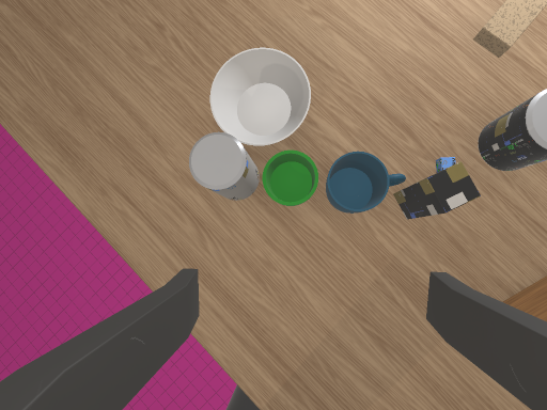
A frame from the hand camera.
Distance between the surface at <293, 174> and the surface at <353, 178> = 8 centimetres
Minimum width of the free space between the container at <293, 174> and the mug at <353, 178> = 1 centimetre
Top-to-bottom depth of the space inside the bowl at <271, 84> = 5 centimetres
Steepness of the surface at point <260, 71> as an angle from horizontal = 57°
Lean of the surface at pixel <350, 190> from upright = 90°
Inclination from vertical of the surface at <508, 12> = 90°
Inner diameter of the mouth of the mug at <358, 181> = 7 centimetres
